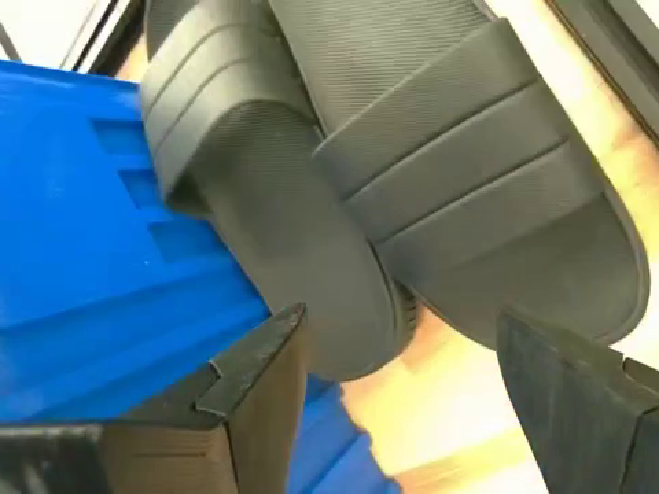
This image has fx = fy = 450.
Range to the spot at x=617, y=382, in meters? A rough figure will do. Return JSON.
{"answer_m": 0.06}
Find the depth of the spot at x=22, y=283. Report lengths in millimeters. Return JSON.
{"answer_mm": 171}
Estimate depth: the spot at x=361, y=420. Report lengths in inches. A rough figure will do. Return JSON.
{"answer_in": 10}
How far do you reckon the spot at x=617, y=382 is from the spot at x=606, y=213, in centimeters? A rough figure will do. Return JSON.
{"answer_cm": 11}
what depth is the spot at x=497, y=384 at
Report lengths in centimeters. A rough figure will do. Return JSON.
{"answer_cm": 21}
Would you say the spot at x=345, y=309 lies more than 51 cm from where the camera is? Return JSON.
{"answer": false}
